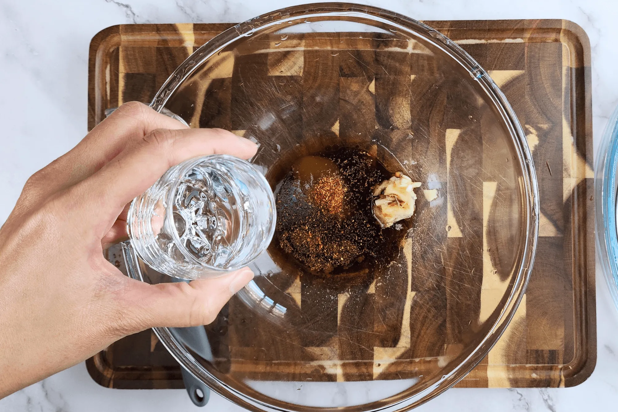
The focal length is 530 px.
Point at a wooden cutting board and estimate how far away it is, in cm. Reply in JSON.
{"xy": [553, 146], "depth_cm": 44.6}
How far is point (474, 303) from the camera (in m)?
0.424
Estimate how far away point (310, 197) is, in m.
0.454
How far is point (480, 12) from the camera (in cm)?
46.2
